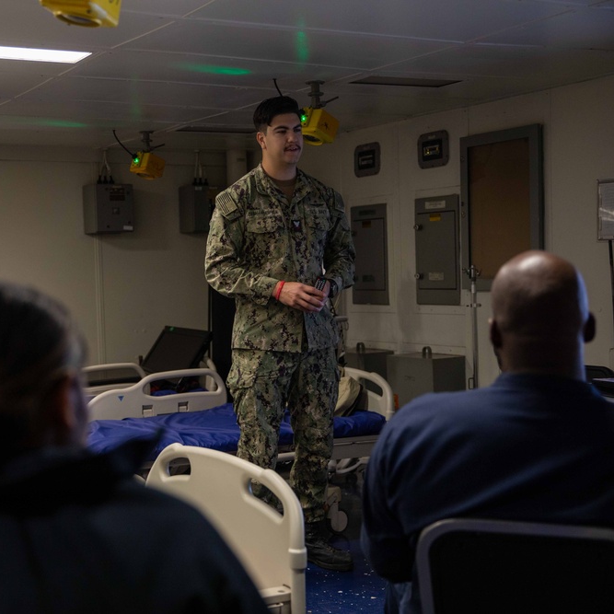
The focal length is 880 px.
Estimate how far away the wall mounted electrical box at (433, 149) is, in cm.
630.9
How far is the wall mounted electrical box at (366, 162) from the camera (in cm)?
695.3
